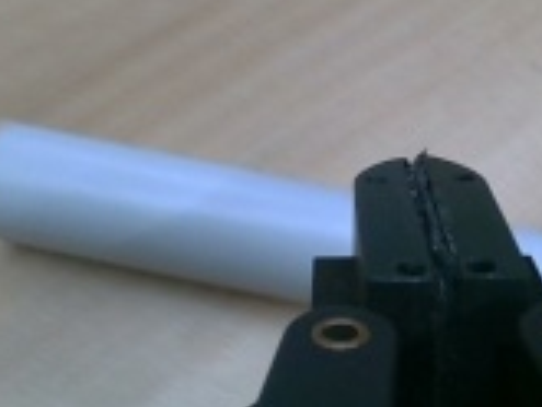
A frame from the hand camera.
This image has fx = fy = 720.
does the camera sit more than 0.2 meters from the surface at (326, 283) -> no
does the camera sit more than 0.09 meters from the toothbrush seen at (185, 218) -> yes
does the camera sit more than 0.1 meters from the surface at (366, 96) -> yes
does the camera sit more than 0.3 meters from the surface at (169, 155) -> no
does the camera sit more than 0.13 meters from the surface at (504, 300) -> no
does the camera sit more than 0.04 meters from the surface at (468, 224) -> yes
